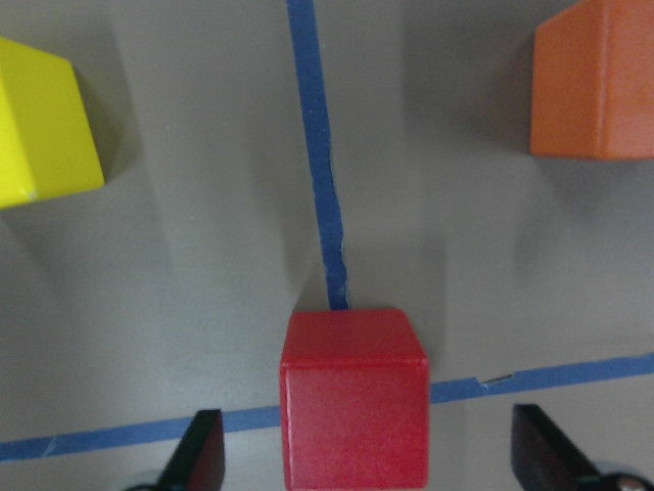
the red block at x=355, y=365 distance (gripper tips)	0.019 m
